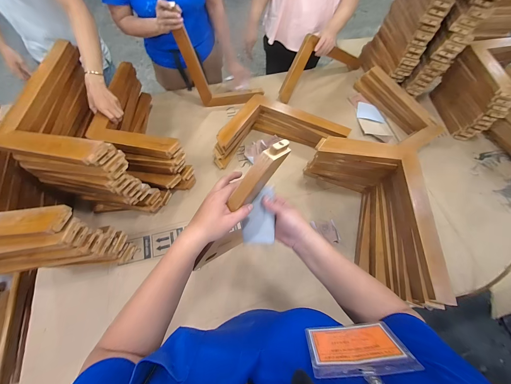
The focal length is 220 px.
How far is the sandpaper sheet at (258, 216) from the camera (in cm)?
45.0
